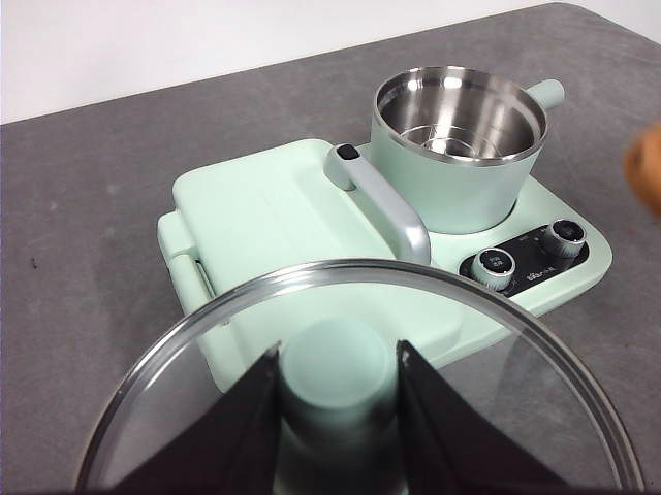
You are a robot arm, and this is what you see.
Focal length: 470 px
**Question:** What's the camera's distance to the spot at (10, 396)? Tell me briefly.
**Answer:** Somewhere near 37.7 cm.

**Question:** The spot at (357, 437) vs the spot at (386, 273): is the first one farther from the camera? Answer yes or no.
**Answer:** no

**Question:** Does the spot at (538, 238) appear deeper in the image than the spot at (76, 54)? Answer yes or no.
**Answer:** no

**Question:** Compute the depth of the spot at (338, 377) in camera coordinates. Tell me briefly.
**Answer:** The spot at (338, 377) sits about 10.7 cm away.

**Question:** Estimate the camera's range to the spot at (104, 91). Tell me briefly.
**Answer:** That's 66.2 cm.

